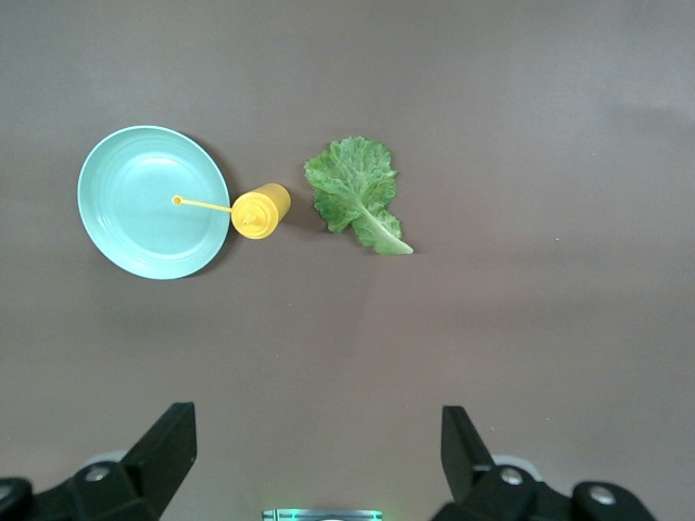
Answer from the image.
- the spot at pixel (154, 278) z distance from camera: 56.8 cm.
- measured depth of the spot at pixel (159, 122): 54.0 cm.
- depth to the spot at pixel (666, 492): 66.7 cm.
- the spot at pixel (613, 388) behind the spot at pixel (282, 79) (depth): 9.8 cm.
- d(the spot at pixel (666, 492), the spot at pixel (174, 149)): 90.1 cm.
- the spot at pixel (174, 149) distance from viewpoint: 53.5 cm.
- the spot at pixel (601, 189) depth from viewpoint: 55.4 cm.
